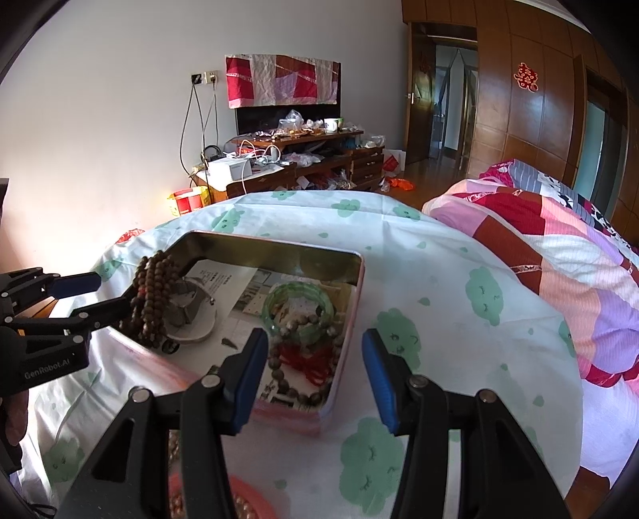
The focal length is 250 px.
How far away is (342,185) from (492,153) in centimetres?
192.6

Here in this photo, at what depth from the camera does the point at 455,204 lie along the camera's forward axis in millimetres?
490

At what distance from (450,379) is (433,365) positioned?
19 mm

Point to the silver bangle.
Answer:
(200, 319)

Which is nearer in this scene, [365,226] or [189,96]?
[365,226]

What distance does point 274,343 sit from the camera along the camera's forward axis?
0.621ft

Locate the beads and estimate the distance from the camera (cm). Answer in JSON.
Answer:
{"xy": [152, 298], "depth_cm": 16.6}

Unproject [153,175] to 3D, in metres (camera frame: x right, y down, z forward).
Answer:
(-0.925, -0.565, 1.133)

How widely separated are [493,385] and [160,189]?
1.61 meters

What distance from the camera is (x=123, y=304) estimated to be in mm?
148

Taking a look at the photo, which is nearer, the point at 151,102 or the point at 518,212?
the point at 518,212

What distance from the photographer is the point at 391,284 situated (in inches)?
9.48

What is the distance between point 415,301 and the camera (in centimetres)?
22.1

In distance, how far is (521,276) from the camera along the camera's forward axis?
319 millimetres

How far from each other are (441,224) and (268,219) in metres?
0.26

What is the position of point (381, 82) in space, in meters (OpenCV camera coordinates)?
(0.713, -1.939, 1.866)

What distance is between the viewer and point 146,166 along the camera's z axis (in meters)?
1.07

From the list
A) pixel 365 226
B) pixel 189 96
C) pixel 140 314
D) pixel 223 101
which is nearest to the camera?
pixel 140 314

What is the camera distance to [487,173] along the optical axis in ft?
3.06
